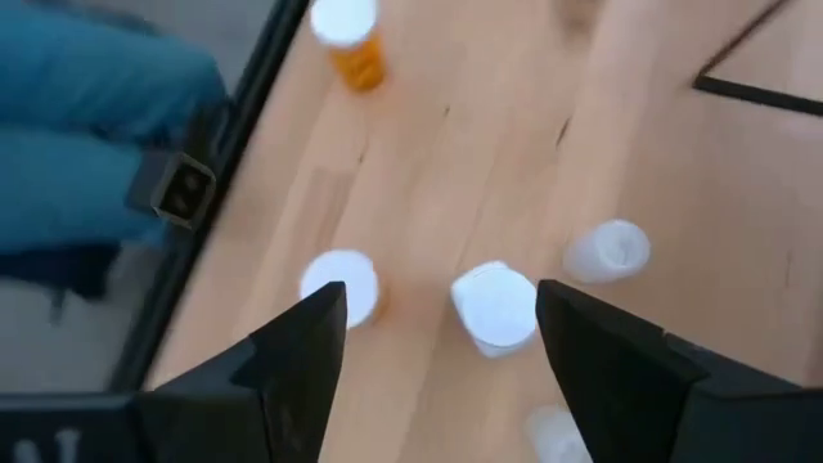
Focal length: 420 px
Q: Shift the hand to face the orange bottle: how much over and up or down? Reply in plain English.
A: To face the orange bottle head-on, the hand should translate 4.9 centimeters left and 7.3 centimeters up.
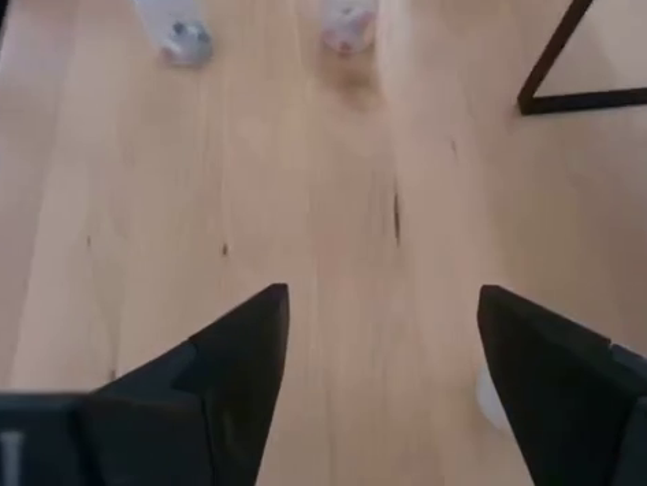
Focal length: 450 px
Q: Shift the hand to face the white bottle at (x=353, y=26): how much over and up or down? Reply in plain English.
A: To face the white bottle at (x=353, y=26) head-on, the hand should translate 0.5 centimeters left and 8.1 centimeters up.
